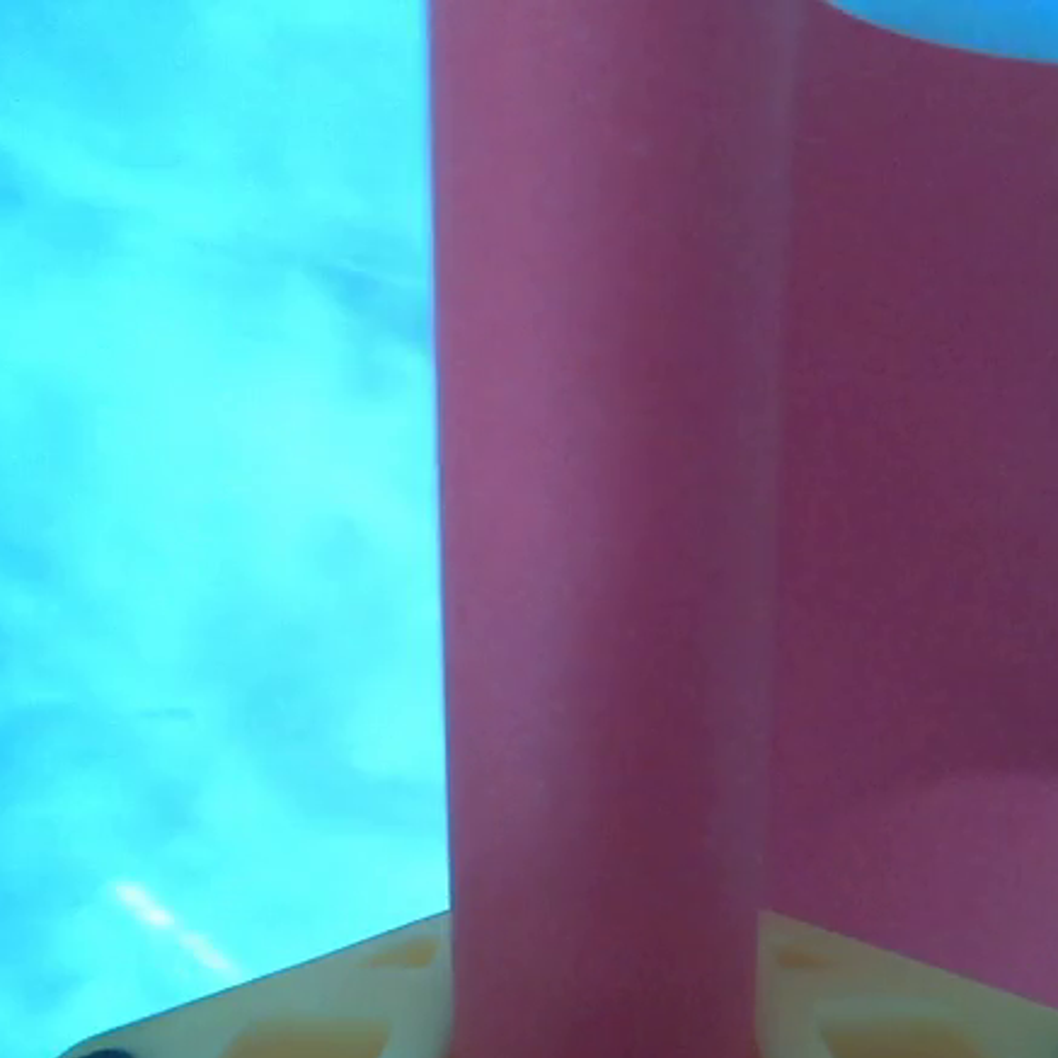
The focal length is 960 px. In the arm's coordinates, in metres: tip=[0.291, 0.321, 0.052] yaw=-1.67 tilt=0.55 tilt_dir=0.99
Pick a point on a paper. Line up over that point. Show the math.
Paper: pixel (601, 558)
Where the gripper would land: (756, 792)
Gap right in the image ≈ 0.015 m, ignoring height (the point only appears left of the landing spot because of the viewpoint)
Gap up in the image ≈ 0.045 m
Image right, in the arm's axes = (cos(yaw), sin(yaw)) = (cos(-1.67), sin(-1.67)) = (-0.099, -0.995)
Image up, in the arm's axes = (-sin(yaw), cos(yaw)) = (0.995, -0.099)
Move = gap right × image right + gap up × image up = 0.015 × (-0.099, -0.995) + 0.045 × (0.995, -0.099) = (0.043, -0.019) m
Goal = tip + move = (0.291, 0.321) + (0.043, -0.019) = (0.334, 0.302) m
Distance to move = √(0.043² + (-0.019)²) = 0.047 m
Lined up before moving (within 0.02 m)? 0.047 ≥ 0.02, so no
